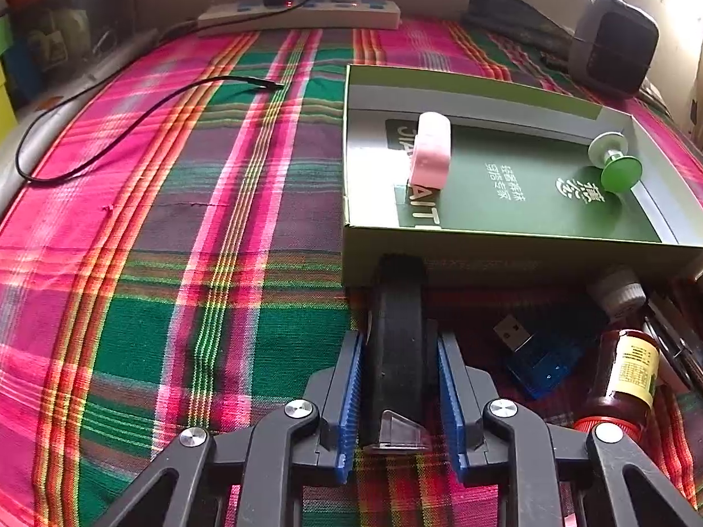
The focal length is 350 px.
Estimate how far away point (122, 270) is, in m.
0.130
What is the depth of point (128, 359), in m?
0.107
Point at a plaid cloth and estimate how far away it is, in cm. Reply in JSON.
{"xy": [148, 297], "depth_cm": 12.5}
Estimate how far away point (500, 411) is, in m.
0.073
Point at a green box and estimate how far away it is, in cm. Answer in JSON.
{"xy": [524, 210], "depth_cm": 18.7}
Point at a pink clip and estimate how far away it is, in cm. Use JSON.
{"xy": [429, 166], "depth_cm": 16.8}
